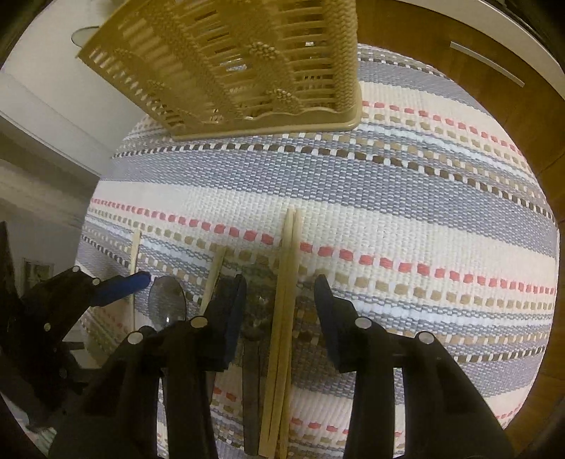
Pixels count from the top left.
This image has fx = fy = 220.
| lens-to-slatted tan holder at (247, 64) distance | 10 cm |
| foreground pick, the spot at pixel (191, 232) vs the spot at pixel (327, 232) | the spot at pixel (327, 232) |
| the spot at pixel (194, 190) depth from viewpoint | 17 cm |
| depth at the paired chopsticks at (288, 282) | 13 cm |
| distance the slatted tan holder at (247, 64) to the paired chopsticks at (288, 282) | 13 cm |
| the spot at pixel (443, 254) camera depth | 11 cm |
